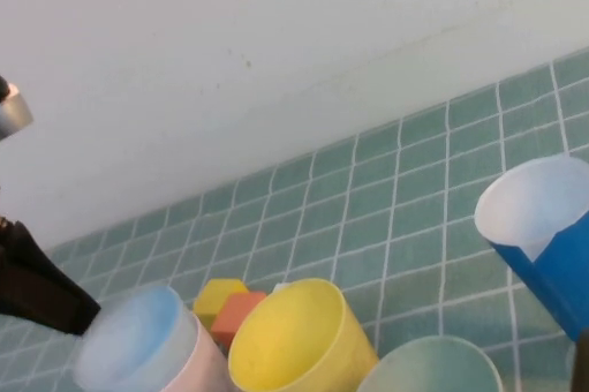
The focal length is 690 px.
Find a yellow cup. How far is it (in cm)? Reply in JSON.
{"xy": [301, 354], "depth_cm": 44.1}
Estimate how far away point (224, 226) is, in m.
0.672
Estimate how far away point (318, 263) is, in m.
0.560
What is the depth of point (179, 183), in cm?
73.6
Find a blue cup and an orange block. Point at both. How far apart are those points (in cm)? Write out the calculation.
Blue cup: at (542, 215), depth ≈ 31.8 cm
Orange block: at (240, 302), depth ≈ 53.3 cm
Gap in the image plane ≈ 18.5 cm
Depth gap = 53.3 - 31.8 = 21.5 cm
Straight-line distance = √(gap in the image plane² + depth gap²) = √(18.5² + 21.5²) = 28.4 cm
